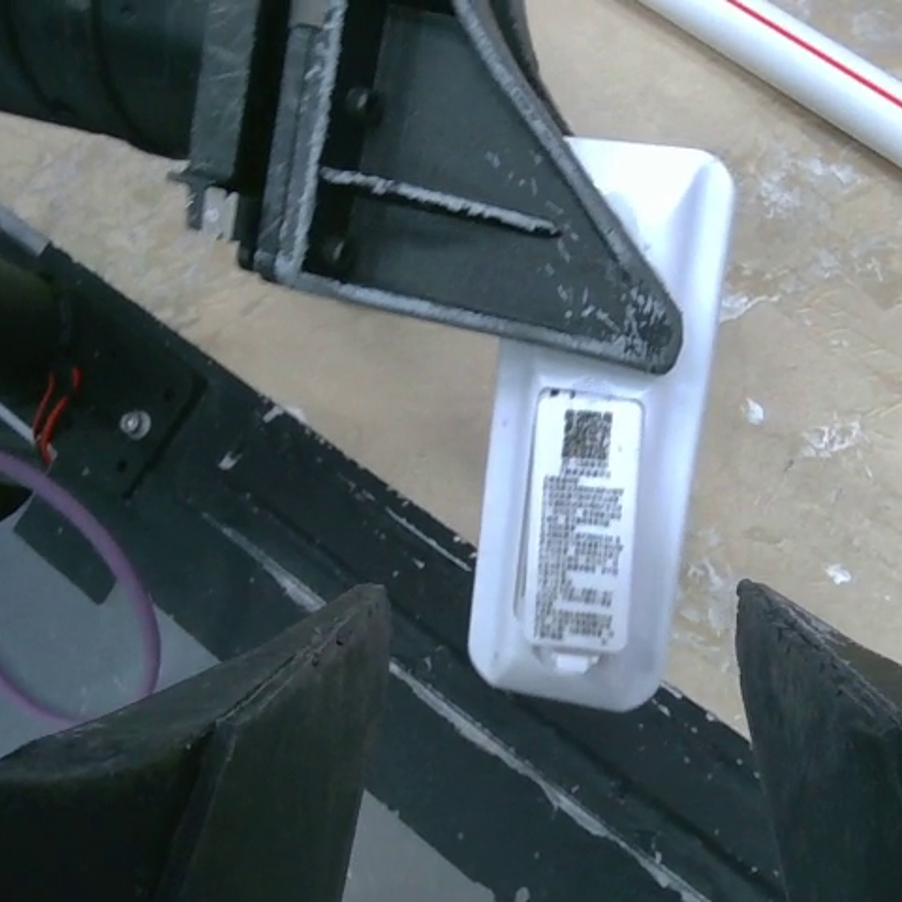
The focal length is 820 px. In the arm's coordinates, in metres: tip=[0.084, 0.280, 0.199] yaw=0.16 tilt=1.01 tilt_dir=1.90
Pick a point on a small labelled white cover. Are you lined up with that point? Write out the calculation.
Small labelled white cover: at (596, 423)
Spot straight below the gripper: (602, 607)
Gap right in the image ≈ 0.001 m
Gap up in the image ≈ 0.040 m
Image right, in the arm's axes = (cos(yaw), sin(yaw)) = (cos(0.16), sin(0.16)) = (0.987, 0.159)
Image up, in the arm's axes = (-sin(yaw), cos(yaw)) = (-0.159, 0.987)
Move = gap right × image right + gap up × image up = 0.001 × (0.987, 0.159) + 0.040 × (-0.159, 0.987) = (-0.005, 0.040) m
Goal = tip + move = (0.084, 0.280) + (-0.005, 0.040) = (0.079, 0.320) m
Length of the move = √((-0.005)² + 0.040²) = 0.040 m
Lined up (within 0.02 m)? 0.040 ≥ 0.02, so no
